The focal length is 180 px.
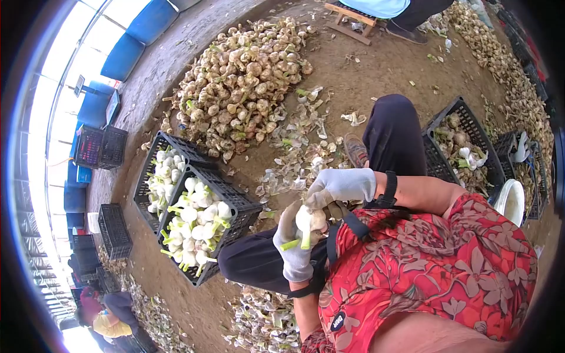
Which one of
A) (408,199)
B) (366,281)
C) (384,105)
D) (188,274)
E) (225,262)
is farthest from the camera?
(188,274)

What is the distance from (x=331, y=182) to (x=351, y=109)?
57.1 centimetres

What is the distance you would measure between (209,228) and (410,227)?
1.830ft

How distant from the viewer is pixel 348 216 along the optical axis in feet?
1.473

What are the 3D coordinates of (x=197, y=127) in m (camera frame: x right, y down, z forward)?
(-0.449, -0.221, 0.779)

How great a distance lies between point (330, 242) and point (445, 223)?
0.285 meters

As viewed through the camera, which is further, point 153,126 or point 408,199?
point 153,126

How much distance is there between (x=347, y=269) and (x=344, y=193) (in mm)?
136

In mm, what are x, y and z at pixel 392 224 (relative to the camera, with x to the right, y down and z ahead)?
(194, 97, 293)

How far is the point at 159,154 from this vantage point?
2.092 ft

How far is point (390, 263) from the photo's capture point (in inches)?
8.06

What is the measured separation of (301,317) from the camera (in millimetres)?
298

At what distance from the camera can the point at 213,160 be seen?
32.88 inches

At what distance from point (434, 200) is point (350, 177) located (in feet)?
0.548

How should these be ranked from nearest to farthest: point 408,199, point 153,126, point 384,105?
point 408,199 < point 384,105 < point 153,126

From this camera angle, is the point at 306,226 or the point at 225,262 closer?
the point at 306,226

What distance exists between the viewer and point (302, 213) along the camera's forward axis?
0.297 m

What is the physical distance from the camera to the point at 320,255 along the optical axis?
16.70 inches

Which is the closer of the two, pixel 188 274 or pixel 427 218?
pixel 427 218

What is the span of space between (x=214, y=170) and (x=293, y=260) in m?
0.619

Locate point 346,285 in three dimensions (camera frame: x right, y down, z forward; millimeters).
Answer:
(89, 179, 237)

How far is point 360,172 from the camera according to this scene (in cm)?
27.6

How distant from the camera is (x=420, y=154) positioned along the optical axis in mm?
292
